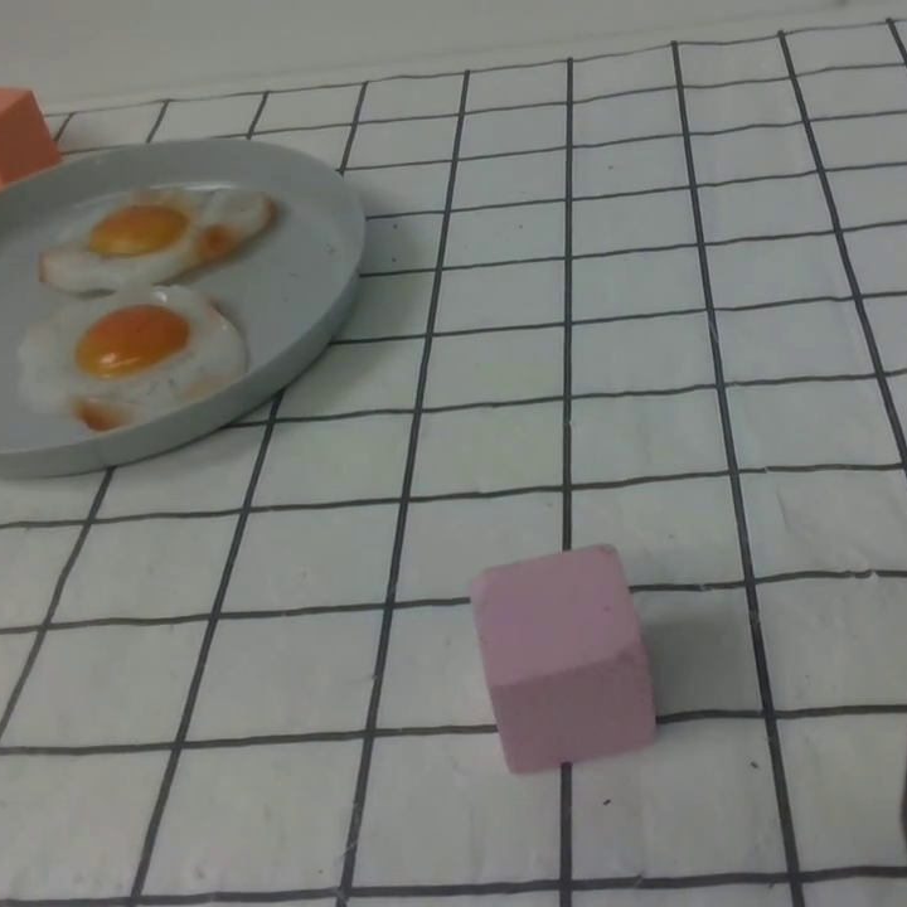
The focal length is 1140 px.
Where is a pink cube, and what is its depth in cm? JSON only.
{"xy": [564, 654], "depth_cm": 24.3}
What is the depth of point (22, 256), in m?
0.449
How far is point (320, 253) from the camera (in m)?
0.429
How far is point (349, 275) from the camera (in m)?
0.389
